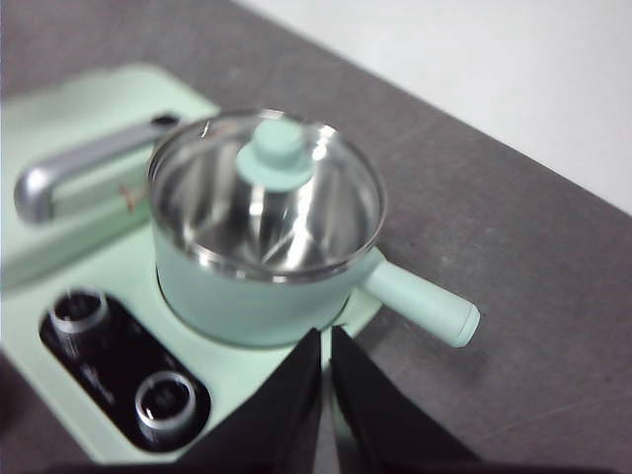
How much farther forward along the gripper's axis is the lid seen at (240,217) than the fingertips? Report lengths in m.
0.223m
The lid seen at (240,217), left or right of the fingertips, and how much? Report lengths in m.
0.065m to the left
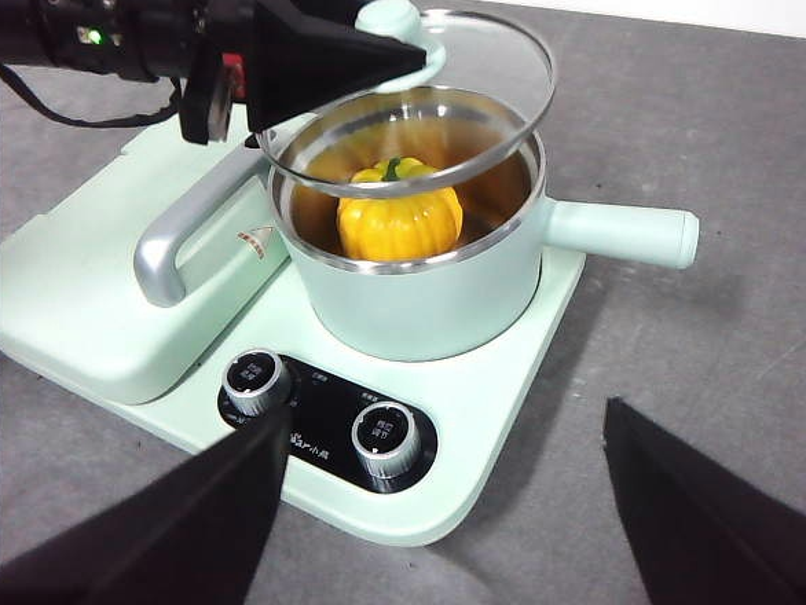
How much farther forward along the gripper's axis is the lid seen at (431,102) than the fingertips? Report lengths in m.
0.304m
The glossy yellow pumpkin seen at (416,226), left or right of the fingertips, and how much? Report lengths in m.
0.018m to the left
